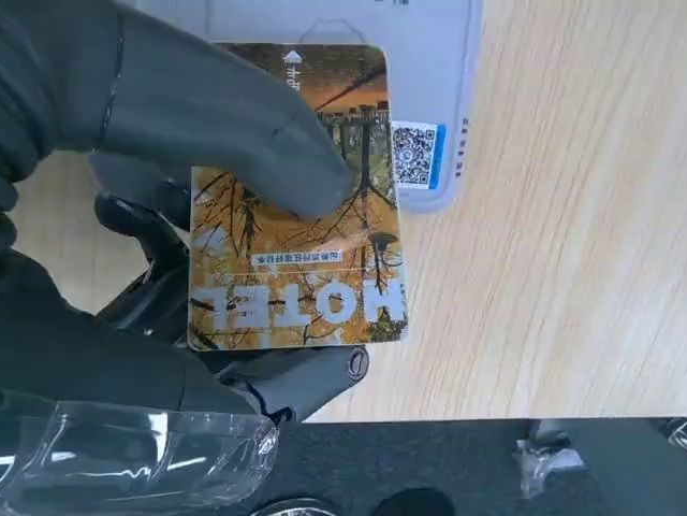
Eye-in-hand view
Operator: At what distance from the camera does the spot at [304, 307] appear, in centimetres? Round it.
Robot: 12 cm.
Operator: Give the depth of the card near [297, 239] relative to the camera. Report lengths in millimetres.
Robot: 119 mm.
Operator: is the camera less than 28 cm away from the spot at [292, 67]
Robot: Yes.
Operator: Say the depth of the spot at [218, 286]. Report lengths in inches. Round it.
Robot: 5 in.
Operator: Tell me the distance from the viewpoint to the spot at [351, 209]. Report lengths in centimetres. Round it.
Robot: 12 cm.
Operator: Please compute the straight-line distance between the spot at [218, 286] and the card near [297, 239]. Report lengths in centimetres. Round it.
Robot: 2 cm.
